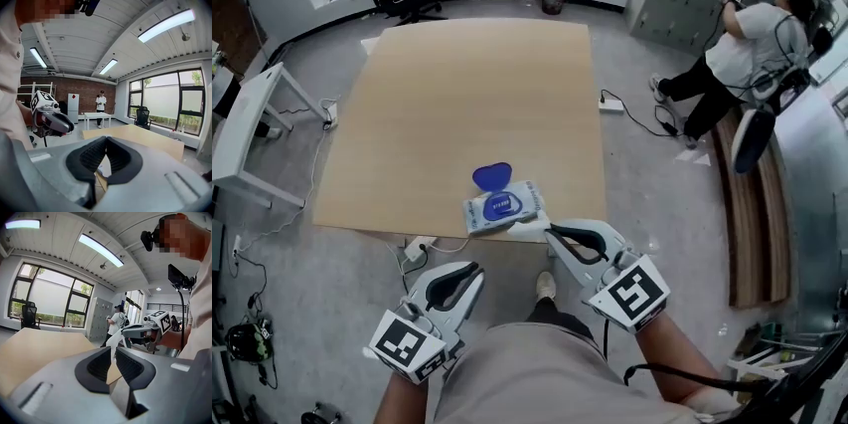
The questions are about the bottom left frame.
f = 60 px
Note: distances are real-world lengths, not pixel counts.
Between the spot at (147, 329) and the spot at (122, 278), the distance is 3.05 metres.
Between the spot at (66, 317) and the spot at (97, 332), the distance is 1.61 metres.
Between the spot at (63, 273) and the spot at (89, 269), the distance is 1.20 metres.
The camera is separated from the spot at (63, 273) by 2.21 metres.
